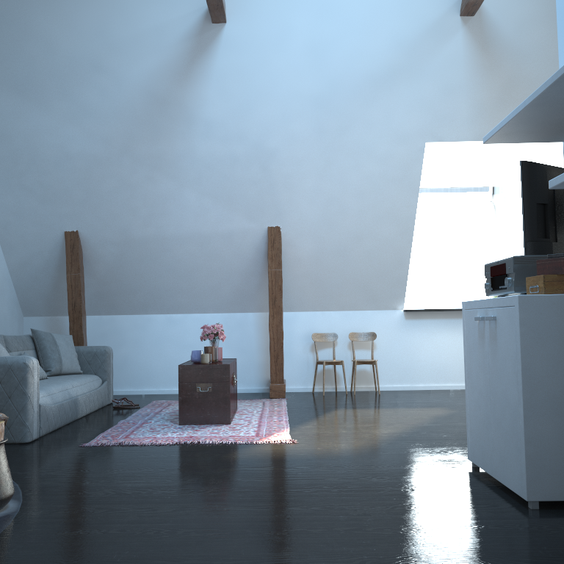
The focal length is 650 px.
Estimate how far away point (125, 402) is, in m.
6.617
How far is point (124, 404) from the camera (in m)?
6.459
